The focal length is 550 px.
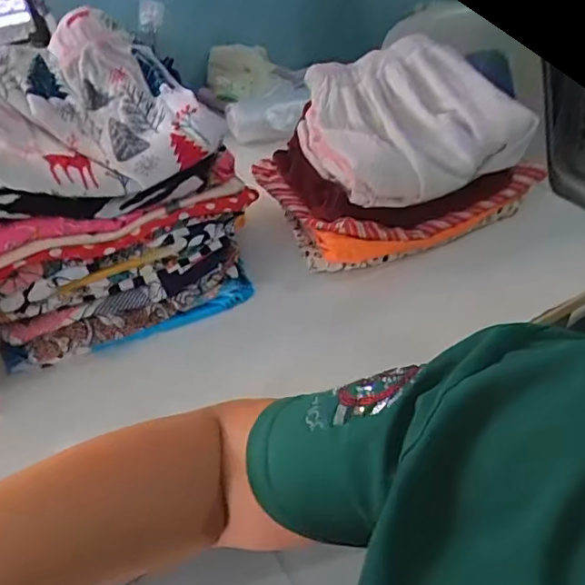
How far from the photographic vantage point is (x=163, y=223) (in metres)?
0.515

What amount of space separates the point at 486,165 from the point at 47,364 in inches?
19.54

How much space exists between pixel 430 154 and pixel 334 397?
0.334 meters

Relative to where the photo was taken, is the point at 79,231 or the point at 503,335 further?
the point at 79,231

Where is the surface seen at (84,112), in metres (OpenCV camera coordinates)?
(-0.191, -0.166, 0.508)

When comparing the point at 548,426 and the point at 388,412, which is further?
the point at 388,412

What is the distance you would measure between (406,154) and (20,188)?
0.361 m

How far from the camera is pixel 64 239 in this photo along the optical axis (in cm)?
47.2

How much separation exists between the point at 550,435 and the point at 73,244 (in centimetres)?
39.8

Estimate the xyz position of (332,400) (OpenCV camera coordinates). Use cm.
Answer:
(2.4, 6.5, 33.1)

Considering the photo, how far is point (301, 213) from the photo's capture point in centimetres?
62.2

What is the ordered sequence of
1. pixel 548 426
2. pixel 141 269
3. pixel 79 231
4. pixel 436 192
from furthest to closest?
pixel 436 192
pixel 141 269
pixel 79 231
pixel 548 426

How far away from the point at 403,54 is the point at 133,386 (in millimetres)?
480

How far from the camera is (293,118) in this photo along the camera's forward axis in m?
0.848

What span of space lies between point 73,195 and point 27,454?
9.60 inches

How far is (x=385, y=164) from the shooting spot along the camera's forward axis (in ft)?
1.832

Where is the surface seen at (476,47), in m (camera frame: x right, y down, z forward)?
(0.341, -0.453, 1.024)

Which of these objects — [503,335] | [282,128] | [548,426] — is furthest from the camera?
[282,128]

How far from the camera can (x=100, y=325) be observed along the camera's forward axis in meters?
0.523

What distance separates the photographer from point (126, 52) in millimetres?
524

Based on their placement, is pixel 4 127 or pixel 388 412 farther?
pixel 4 127

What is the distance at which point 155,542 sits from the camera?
0.319 meters

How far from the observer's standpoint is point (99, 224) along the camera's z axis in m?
0.492
